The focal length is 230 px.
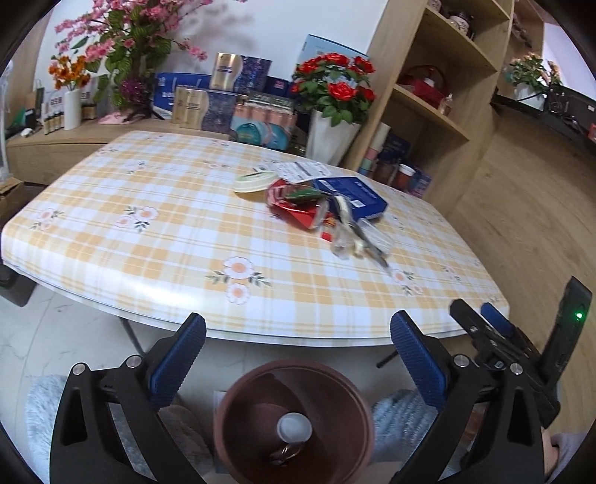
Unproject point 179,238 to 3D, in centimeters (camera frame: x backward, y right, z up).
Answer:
(-27.9, -15.7, 1.2)

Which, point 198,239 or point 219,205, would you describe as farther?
point 219,205

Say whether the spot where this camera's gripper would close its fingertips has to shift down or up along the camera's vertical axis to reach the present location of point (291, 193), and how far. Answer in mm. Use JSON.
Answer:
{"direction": "up", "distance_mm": 119}

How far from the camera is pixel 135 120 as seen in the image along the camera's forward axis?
708mm

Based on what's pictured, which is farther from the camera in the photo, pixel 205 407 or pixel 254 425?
pixel 205 407

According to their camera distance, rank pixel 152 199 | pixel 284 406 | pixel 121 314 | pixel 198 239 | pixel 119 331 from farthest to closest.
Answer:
1. pixel 119 331
2. pixel 284 406
3. pixel 152 199
4. pixel 198 239
5. pixel 121 314

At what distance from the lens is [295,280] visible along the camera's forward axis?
11.48 inches

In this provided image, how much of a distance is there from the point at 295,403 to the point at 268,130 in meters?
0.769

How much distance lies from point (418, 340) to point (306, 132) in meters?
0.976

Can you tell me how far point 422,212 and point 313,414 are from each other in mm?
710

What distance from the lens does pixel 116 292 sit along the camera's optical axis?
0.199m

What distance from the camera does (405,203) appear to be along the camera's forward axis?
2.302 feet

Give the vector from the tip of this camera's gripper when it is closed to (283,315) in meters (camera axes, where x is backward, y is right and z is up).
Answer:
(-0.121, -0.014, -0.041)

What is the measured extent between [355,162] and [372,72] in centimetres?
33.6

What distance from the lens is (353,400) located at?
33.8 centimetres

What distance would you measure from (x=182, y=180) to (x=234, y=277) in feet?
0.826

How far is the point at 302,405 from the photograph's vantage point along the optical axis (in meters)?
0.454

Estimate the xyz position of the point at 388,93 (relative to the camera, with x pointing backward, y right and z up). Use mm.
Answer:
(-566, 292, 490)

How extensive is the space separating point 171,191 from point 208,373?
51.8 cm

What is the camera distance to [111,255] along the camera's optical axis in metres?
0.216

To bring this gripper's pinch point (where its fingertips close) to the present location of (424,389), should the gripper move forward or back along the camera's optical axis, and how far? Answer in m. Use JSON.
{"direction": "back", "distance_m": 0.063}

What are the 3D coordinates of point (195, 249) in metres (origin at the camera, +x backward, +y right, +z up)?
(-0.276, -0.130, -0.002)

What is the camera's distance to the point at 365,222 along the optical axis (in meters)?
0.395

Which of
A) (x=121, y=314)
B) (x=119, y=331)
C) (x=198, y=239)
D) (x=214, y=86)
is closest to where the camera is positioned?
(x=121, y=314)

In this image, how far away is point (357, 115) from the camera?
64.9cm

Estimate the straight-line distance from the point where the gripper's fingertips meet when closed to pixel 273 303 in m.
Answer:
0.130

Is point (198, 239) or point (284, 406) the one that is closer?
point (198, 239)
